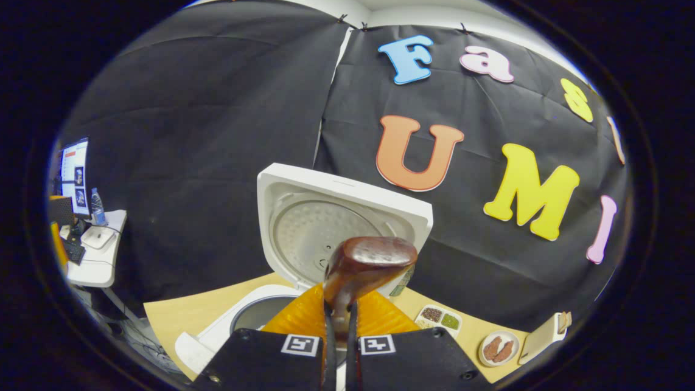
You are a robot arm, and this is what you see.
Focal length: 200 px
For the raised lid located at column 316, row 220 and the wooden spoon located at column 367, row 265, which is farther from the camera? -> the raised lid
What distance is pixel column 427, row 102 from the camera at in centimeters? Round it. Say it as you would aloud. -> sixty-five centimetres
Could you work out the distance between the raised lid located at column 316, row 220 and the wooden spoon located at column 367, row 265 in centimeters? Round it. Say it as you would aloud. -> nineteen centimetres
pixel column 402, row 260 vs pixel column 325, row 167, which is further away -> pixel column 325, row 167
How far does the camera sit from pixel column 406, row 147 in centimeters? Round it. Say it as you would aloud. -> seventy-one centimetres
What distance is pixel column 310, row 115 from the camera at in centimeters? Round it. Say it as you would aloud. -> seventy-eight centimetres
